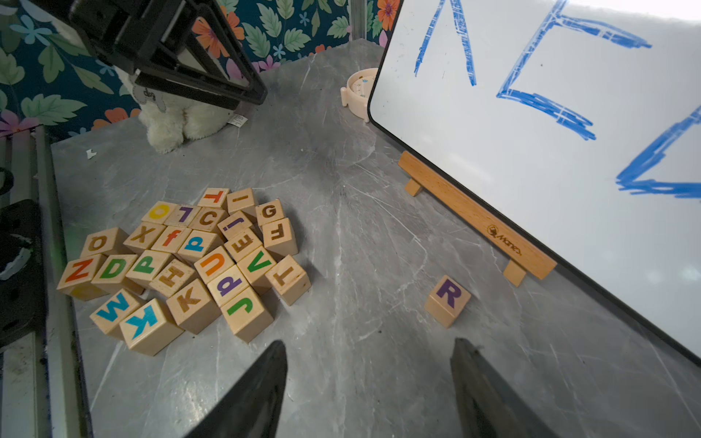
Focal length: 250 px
Query: I want to know how far the wooden stand at (x=529, y=259) is from the camera.
Result: ~22.3 centimeters
Query: State whether the wooden stand at (x=529, y=259) appears left or right of the gripper.
Result: right
